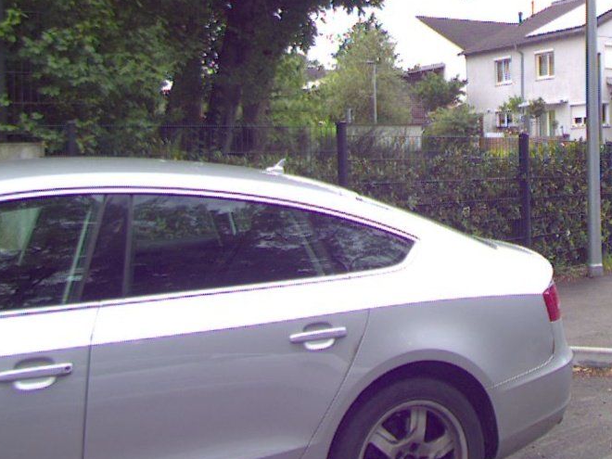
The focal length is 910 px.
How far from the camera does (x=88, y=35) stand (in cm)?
748

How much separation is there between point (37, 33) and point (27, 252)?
8.59 feet

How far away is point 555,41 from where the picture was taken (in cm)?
4379

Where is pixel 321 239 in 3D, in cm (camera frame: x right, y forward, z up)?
(6, 333, -3)

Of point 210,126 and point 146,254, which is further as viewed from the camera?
point 210,126

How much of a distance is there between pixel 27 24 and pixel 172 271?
13.6 ft

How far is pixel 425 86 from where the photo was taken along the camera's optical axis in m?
49.3

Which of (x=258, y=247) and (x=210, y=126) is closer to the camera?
(x=258, y=247)

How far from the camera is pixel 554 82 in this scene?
144 feet

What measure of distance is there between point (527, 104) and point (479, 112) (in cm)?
864

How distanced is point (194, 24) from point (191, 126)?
1154 millimetres

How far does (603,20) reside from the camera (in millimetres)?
41926

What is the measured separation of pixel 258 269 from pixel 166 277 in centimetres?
73

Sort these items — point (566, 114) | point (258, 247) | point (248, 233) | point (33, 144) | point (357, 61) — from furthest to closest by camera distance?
point (357, 61), point (566, 114), point (33, 144), point (248, 233), point (258, 247)

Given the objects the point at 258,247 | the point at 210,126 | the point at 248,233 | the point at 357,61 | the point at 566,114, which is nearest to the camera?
the point at 258,247

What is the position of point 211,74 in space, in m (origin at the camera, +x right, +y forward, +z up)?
(-0.92, 9.35, 1.51)

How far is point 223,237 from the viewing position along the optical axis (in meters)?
4.75

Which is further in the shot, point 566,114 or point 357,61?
point 357,61

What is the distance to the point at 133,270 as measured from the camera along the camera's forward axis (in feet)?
14.9

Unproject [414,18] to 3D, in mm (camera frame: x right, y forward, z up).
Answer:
(8334, 68590, 15562)

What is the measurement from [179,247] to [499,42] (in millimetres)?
45870

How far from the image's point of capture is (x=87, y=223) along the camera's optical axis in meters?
3.13

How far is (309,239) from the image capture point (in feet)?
11.0
